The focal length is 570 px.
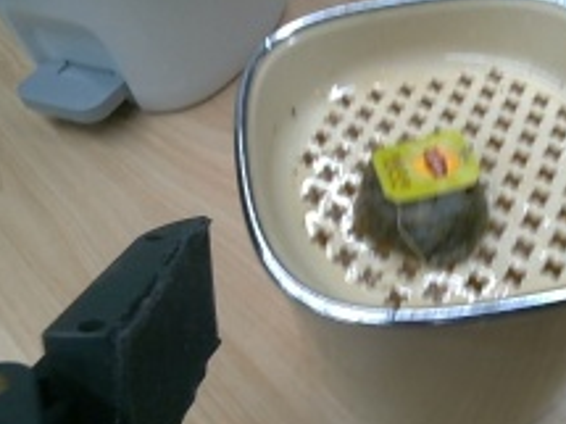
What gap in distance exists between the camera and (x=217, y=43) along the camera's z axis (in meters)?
0.380

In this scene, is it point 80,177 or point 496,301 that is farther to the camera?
point 80,177

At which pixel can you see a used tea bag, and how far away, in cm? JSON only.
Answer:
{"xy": [425, 196], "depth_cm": 17.6}

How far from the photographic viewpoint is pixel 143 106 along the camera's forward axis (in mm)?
396

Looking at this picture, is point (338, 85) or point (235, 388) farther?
point (235, 388)

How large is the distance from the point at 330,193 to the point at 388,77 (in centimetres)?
6.2

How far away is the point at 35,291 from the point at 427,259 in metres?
0.236

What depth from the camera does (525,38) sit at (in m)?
0.215

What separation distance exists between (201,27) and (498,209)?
247 millimetres

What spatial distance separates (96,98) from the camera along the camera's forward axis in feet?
1.215

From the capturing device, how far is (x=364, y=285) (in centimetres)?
17.2

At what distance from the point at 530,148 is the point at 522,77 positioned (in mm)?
38

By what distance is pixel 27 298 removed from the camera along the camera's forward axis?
0.323 m

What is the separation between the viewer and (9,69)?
45.9cm

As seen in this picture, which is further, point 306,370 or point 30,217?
point 30,217

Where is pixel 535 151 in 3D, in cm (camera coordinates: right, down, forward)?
(8.9, -2.1, 19.2)

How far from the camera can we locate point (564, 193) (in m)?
0.179

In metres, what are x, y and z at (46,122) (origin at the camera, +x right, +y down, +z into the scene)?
(-0.159, -0.061, 0.413)
